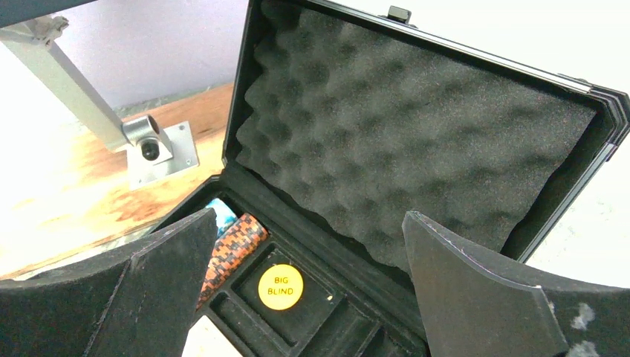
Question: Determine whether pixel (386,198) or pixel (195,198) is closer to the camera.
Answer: Pixel (386,198)

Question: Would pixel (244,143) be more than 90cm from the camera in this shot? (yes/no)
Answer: No

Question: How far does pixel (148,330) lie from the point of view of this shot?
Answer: 9.2cm

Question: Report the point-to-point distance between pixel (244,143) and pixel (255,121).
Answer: 3.1cm

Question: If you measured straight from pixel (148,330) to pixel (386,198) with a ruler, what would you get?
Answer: 23.5cm

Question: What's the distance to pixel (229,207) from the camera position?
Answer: 39.4cm

